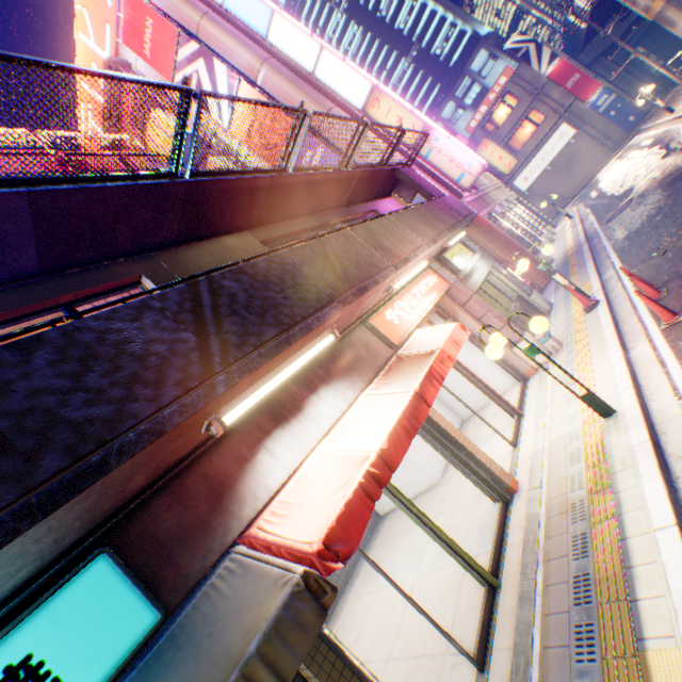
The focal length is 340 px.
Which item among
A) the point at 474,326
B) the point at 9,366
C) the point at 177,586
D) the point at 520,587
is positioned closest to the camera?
the point at 9,366

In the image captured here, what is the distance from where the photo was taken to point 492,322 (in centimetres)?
936

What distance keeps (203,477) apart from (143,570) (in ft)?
2.83

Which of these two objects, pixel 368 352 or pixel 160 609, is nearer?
pixel 160 609

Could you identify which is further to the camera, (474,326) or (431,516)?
(474,326)

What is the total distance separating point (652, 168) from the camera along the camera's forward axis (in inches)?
620

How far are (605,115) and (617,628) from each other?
4141 centimetres

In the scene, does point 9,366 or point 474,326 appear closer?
point 9,366

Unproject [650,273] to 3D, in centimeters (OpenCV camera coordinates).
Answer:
(765, -167, 843)

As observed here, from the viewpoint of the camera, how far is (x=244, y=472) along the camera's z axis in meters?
3.71

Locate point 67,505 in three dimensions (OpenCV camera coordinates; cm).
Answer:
(-167, 100, 208)

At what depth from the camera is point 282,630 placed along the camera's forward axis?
2.37 metres

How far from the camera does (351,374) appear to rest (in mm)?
5488

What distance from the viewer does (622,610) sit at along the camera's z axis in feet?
10.9

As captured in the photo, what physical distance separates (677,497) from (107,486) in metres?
5.69

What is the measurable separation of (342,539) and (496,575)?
3.43 meters

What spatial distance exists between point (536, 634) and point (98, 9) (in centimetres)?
3409

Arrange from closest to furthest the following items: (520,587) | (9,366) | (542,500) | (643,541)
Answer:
(9,366) < (643,541) < (520,587) < (542,500)

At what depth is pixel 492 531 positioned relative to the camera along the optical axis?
19.2ft

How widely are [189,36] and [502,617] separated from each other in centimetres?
2689

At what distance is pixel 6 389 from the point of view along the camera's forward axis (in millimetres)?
2258

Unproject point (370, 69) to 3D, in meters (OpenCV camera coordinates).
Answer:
(5.34, -49.43, 62.16)

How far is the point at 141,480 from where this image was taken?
2.87 m
